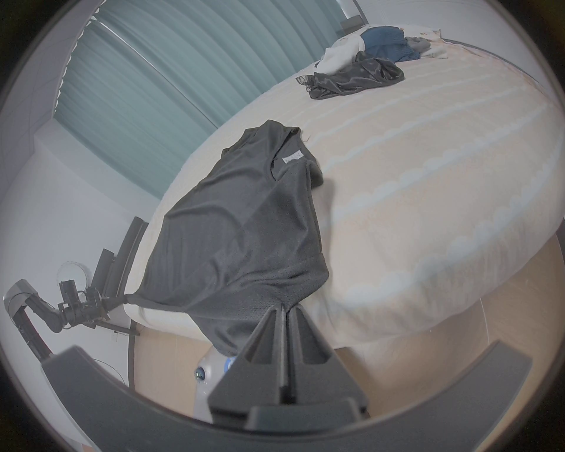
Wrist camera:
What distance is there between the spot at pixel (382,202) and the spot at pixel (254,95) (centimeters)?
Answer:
around 169.9 cm
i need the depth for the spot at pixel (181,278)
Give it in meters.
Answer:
around 0.246 m
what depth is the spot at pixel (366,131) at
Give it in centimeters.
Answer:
around 17.6 cm
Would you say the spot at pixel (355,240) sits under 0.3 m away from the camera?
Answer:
yep
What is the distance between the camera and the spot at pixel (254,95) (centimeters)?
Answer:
around 120.6 cm
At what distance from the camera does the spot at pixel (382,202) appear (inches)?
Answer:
around 4.8 in
